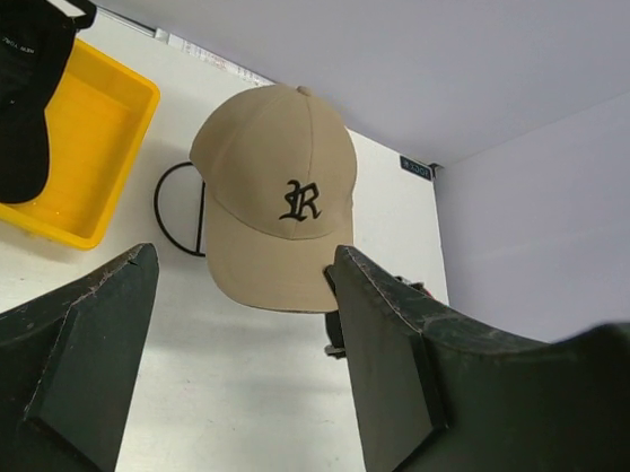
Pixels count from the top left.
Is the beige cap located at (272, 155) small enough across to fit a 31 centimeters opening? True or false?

true

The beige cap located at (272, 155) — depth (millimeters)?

~431 millimeters

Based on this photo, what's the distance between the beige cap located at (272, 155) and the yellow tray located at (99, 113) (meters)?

~0.295 meters

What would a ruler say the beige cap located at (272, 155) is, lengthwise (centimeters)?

~22.7 centimeters

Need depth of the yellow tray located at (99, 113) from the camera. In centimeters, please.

~60.0 centimeters

